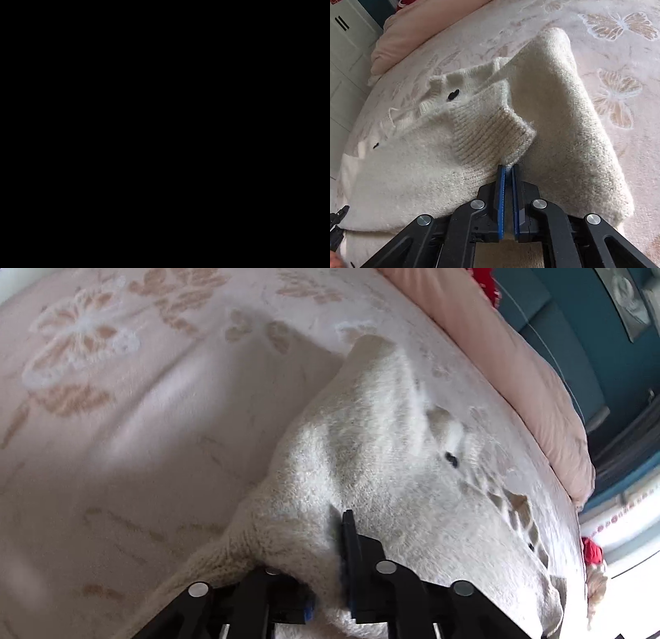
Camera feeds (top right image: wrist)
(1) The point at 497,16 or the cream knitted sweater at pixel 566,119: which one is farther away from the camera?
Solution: Of the two, the point at 497,16 and the cream knitted sweater at pixel 566,119, the farther is the point at 497,16.
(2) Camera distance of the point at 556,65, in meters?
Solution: Looking through the camera, the point at 556,65 is about 0.117 meters away.
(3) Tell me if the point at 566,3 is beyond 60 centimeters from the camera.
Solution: No.
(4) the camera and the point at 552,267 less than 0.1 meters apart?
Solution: Yes.
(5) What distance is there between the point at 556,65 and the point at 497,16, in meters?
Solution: The straight-line distance between the point at 556,65 and the point at 497,16 is 0.343 meters.
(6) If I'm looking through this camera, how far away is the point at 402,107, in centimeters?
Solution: The point at 402,107 lies at roughly 32.9 centimeters from the camera.
